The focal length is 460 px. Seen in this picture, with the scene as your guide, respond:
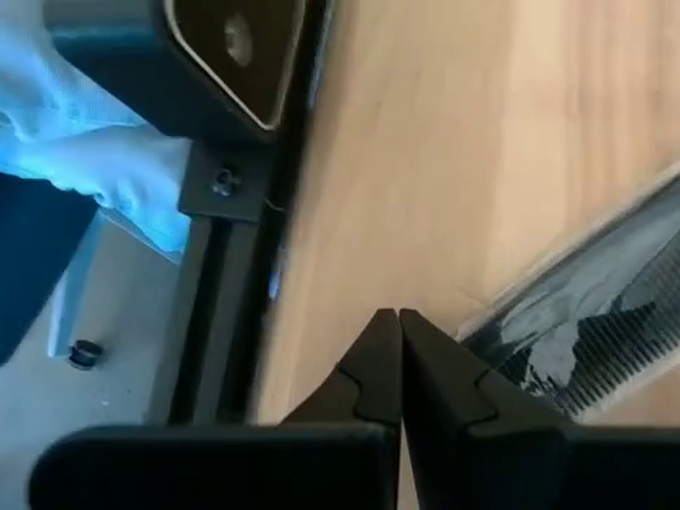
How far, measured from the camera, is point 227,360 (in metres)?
0.106

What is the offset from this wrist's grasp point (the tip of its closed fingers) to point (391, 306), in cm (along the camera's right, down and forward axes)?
(-0.2, -0.5, 0.2)

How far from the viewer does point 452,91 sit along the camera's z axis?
11.8 centimetres

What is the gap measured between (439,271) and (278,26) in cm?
7.2

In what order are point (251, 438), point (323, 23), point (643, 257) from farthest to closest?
1. point (323, 23)
2. point (643, 257)
3. point (251, 438)

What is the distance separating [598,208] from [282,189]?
76 mm

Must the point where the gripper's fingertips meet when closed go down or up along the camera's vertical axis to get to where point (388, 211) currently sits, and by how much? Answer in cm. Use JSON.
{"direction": "up", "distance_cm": 2.9}

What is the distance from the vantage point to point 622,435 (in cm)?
3.5

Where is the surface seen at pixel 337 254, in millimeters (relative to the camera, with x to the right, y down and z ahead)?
(0, 0, 115)

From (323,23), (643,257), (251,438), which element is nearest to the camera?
(251,438)

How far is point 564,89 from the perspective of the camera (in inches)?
4.34

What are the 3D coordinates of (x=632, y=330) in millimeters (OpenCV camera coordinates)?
(66, 17, 101)

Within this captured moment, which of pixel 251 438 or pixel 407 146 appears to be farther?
pixel 407 146

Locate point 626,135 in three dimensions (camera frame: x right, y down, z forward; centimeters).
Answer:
(6.7, -2.8, 10.4)

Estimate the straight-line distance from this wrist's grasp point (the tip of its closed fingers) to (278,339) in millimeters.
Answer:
30

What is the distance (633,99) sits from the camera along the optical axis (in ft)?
0.343

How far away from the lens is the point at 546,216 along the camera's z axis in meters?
0.108

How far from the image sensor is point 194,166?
11.5 centimetres

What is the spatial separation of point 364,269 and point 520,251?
3.8 centimetres

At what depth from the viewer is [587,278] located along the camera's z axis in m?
0.103

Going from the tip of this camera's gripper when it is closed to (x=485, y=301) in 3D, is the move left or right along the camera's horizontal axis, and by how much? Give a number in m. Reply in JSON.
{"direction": "right", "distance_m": 0.020}

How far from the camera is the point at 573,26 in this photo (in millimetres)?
110

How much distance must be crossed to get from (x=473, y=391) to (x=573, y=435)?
30 mm

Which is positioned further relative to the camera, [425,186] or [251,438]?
[425,186]

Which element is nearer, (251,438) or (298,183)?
(251,438)

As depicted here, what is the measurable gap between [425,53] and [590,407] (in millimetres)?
96
